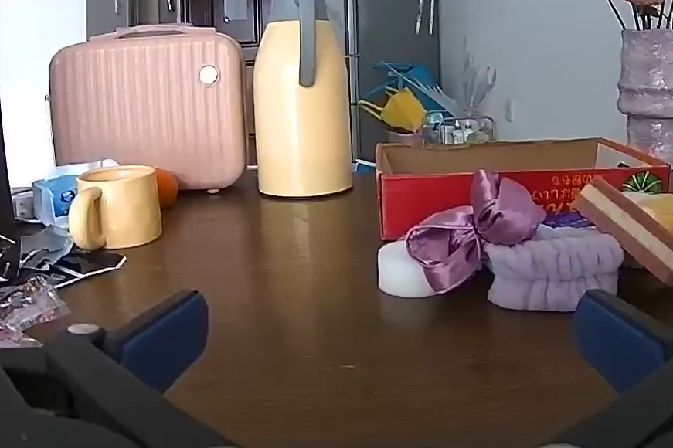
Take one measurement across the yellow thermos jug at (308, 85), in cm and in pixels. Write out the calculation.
Physical size ~ 13.3 cm
Edge pixels: (253, 89), (347, 83)
Size in the image = sqrt((347 - 253)**2 + (89 - 83)**2) = 94 px
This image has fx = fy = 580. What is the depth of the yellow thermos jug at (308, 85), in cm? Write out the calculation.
Depth = focal length * physical size / size in the image = 580 * 13.3 / 94 = 82.1 cm
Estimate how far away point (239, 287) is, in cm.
47.8
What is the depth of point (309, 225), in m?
0.67
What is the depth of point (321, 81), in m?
0.79
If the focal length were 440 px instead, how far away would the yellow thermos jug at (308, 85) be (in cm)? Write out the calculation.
Depth = focal length * physical size / size in the image = 440 * 13.3 / 94 = 62.3 cm
